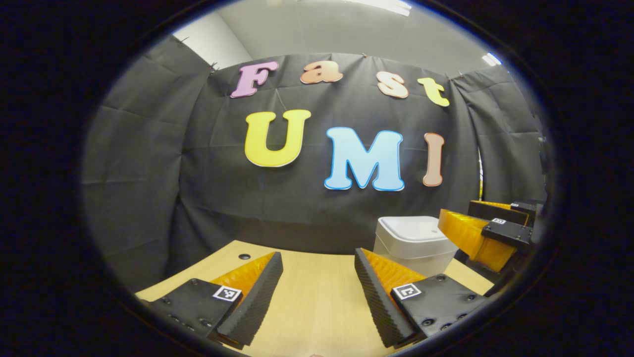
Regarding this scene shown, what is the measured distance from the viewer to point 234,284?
2.98 inches

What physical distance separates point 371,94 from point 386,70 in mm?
330

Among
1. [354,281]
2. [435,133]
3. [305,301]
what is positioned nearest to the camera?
[305,301]

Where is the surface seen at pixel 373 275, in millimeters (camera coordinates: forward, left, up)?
(91, -41, -76)

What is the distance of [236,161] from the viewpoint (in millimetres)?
762

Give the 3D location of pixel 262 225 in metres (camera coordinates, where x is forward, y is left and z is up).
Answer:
(0.759, 0.278, -0.246)

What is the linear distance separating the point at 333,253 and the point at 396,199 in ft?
1.470

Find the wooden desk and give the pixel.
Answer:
(317,317)

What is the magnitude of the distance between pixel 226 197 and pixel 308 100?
0.743m

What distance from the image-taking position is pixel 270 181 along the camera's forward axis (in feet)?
2.472

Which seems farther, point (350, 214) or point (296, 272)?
point (350, 214)

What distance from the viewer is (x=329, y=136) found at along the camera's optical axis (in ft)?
2.399

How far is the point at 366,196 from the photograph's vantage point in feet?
2.393

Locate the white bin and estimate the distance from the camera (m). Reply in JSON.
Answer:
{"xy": [413, 243], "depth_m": 0.262}

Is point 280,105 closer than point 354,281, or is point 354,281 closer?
point 354,281

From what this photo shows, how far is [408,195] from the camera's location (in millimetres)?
720

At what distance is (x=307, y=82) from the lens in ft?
2.454

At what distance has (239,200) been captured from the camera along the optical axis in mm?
762

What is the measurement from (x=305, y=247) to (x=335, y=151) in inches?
22.06
